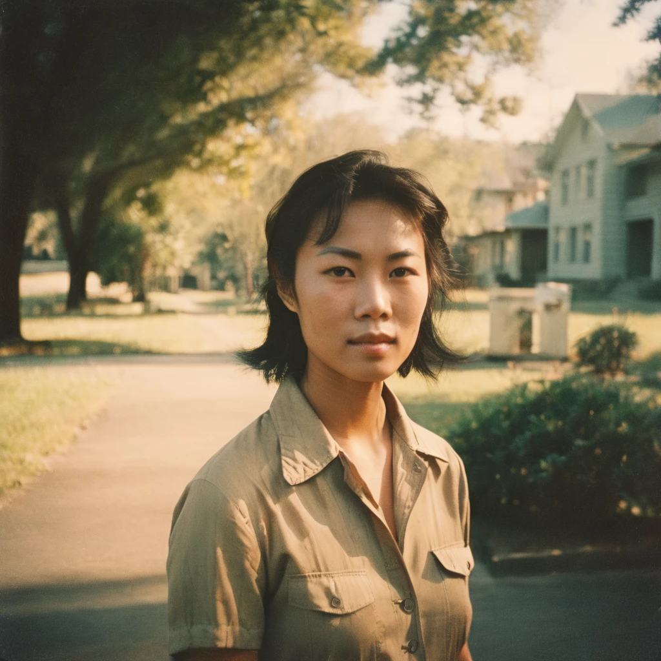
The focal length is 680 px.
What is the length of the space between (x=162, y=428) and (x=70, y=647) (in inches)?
45.5

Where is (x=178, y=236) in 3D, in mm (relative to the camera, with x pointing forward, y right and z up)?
(3438, -774, 478)

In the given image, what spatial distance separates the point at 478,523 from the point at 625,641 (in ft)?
2.72

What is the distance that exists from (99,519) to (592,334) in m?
2.68

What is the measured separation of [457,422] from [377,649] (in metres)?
2.55

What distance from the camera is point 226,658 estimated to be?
1171mm

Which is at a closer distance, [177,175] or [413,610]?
[413,610]

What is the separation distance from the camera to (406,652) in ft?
4.25

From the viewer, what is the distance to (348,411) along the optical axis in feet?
4.78

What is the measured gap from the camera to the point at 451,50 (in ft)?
10.6

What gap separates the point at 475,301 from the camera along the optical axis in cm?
390

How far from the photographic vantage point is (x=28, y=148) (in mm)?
2938

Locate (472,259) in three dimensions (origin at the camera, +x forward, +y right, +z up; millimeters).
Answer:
(3688, 777, 389)

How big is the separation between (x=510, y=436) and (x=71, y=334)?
2285mm

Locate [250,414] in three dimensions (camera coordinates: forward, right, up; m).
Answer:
(3.60, -0.42, -0.45)

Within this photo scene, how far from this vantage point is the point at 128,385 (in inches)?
141

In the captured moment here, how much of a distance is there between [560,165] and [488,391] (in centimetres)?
140

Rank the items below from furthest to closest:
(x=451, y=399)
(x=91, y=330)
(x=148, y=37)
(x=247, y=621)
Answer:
1. (x=451, y=399)
2. (x=91, y=330)
3. (x=148, y=37)
4. (x=247, y=621)

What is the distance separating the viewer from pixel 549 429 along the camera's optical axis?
132 inches

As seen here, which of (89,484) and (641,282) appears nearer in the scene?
(89,484)

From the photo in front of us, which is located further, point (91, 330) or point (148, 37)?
point (91, 330)

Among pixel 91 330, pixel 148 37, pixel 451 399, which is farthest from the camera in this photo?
pixel 451 399

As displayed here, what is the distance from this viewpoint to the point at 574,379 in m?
3.64
